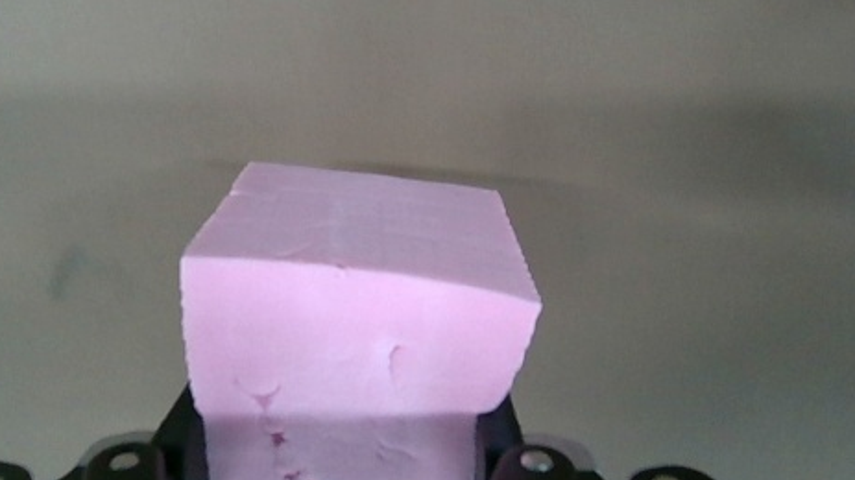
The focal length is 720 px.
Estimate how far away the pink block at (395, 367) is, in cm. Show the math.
Real span ≈ 5.6 cm
Opposite edges: (187, 350), (511, 377)
Span in the image = √((511 - 187)² + (377 - 350)²) = 325 px
Distance = focal length × real span / span in the image = 720 × 5.6 / 325 = 12.4 cm
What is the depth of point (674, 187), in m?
0.222
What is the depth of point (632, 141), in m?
0.218
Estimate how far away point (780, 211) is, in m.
0.225
